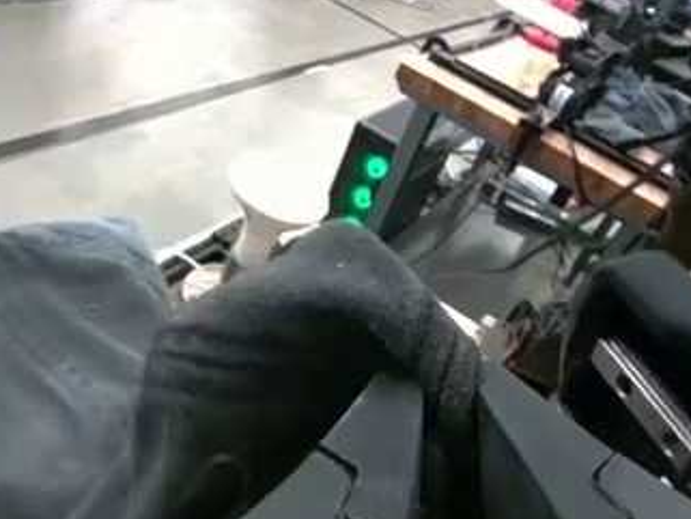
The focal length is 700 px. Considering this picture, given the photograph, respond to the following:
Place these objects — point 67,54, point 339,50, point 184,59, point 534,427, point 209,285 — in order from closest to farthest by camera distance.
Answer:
point 534,427 → point 209,285 → point 67,54 → point 184,59 → point 339,50

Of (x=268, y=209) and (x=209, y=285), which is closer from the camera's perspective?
(x=268, y=209)

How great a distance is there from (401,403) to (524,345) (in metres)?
0.60

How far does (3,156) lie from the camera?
7.609 ft

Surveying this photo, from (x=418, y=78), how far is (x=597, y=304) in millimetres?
1619

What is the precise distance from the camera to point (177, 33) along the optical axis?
3642 mm

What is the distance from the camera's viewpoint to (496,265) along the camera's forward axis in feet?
8.82

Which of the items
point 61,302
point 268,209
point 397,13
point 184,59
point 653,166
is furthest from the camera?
point 397,13

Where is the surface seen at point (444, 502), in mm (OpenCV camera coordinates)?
(14, 33, 94)

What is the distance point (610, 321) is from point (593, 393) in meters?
0.03

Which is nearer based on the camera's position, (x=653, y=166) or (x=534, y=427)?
(x=534, y=427)

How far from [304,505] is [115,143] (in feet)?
8.96

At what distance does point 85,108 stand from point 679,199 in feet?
8.69

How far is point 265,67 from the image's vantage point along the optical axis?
3.65m

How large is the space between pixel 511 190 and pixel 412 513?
280.0cm

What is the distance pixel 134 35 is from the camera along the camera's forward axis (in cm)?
343.6

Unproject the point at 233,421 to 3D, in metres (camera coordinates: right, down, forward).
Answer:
(-0.018, 0.026, 0.114)

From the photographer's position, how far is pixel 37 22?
3.21m

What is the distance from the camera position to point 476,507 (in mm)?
86

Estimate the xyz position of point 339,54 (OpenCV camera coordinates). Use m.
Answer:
(-0.034, -1.208, 4.172)

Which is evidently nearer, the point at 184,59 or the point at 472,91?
the point at 472,91

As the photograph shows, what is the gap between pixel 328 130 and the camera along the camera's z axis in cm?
335.2

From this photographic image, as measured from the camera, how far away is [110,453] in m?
0.32
